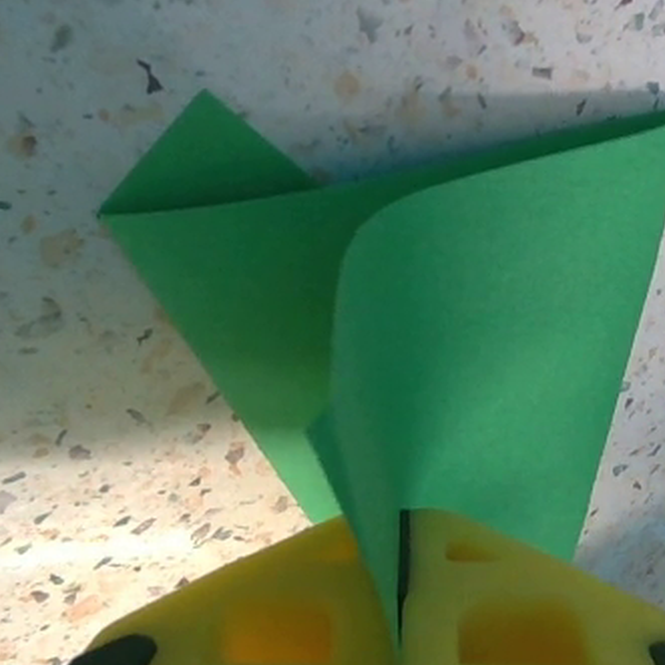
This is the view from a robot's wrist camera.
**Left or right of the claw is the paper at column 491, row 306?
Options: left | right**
right

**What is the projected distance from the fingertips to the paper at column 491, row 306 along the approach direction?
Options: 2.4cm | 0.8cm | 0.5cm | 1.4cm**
2.4cm

